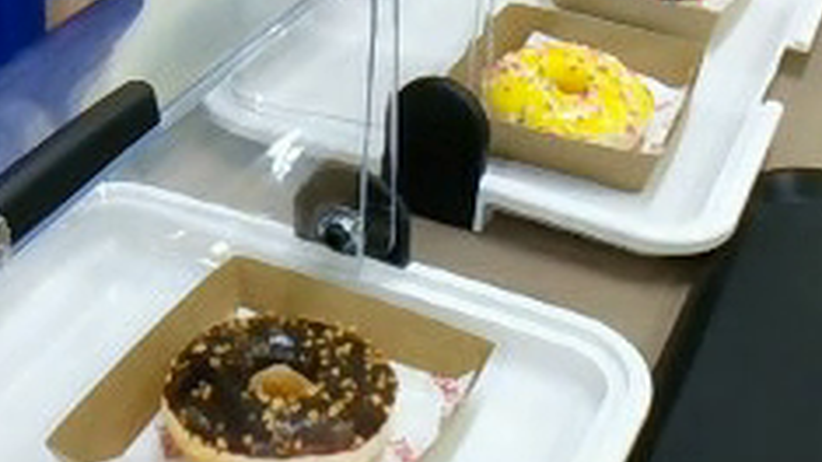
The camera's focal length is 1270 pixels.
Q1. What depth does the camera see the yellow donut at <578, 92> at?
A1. 684 mm

